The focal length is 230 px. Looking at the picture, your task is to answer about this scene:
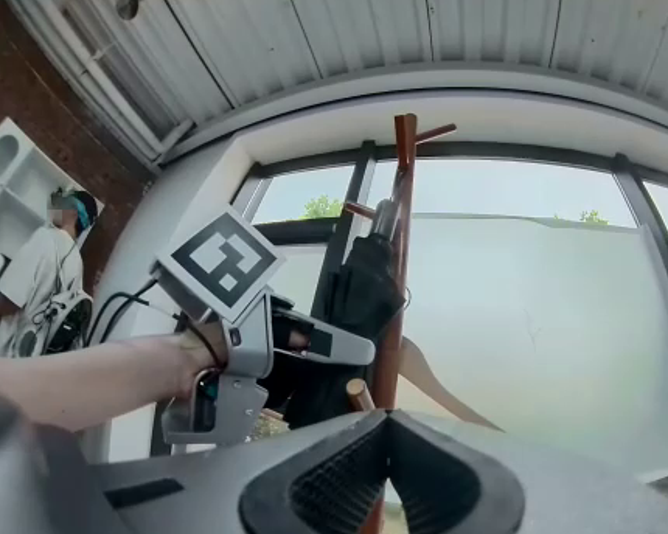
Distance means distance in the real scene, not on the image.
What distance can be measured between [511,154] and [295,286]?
145.4 cm

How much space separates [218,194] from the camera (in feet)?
5.129

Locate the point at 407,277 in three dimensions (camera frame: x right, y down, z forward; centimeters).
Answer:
(31.9, 4.0, 98.6)

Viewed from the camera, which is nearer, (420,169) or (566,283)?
(566,283)

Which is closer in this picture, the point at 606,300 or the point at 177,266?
the point at 177,266

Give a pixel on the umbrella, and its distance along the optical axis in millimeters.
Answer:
(364,284), 231 millimeters

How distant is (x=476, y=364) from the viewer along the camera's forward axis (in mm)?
703

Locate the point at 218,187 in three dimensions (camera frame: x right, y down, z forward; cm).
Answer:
(-78.9, -54.2, 155.8)

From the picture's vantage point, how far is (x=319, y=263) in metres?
1.239

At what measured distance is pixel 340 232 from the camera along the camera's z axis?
3.705ft

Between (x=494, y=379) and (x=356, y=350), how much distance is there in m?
0.783

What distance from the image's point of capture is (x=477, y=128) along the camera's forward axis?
1.114 meters

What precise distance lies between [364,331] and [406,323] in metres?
0.735

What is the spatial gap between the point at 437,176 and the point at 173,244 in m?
1.393

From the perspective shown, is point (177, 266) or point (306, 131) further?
point (306, 131)

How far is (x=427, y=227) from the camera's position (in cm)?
107.0

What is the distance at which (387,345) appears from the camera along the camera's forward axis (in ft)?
0.880

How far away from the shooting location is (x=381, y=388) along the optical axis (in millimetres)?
248
